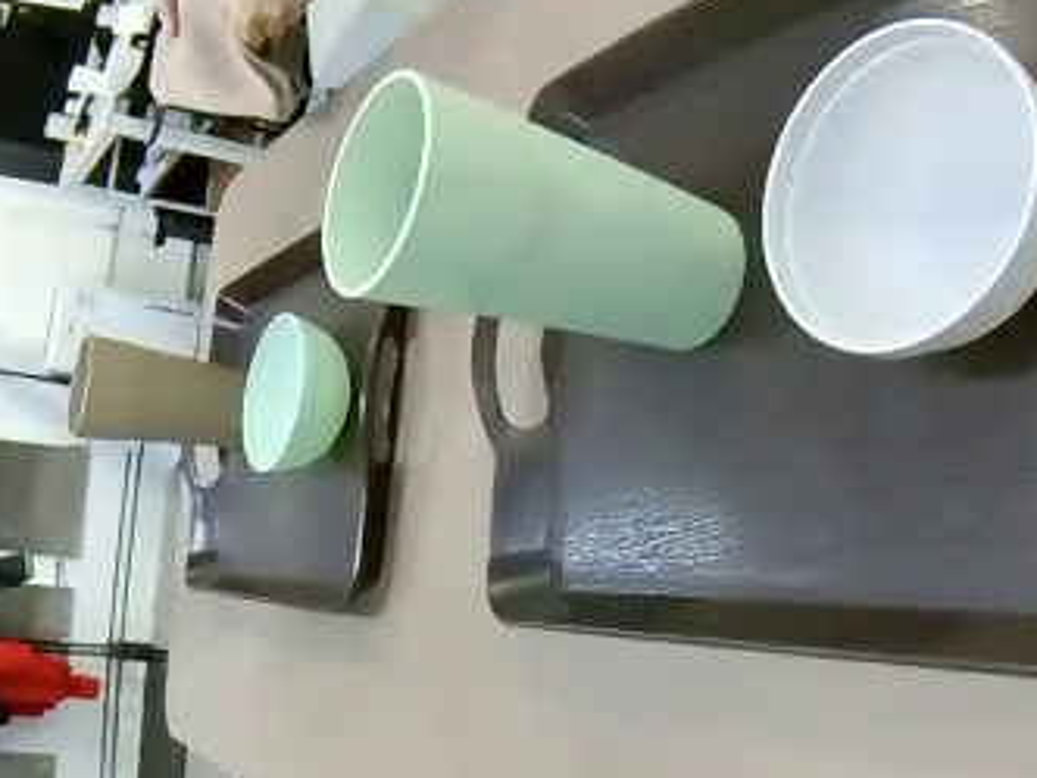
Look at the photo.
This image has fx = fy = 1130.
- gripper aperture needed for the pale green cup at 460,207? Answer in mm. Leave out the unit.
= 73
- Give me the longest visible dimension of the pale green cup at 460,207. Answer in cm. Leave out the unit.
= 17.0
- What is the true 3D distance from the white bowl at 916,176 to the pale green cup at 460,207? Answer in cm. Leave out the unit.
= 16.3
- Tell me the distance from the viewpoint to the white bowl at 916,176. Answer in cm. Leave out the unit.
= 37.5
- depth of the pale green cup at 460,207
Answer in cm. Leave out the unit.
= 37.6
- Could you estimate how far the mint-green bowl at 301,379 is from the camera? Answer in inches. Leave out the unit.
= 28.9
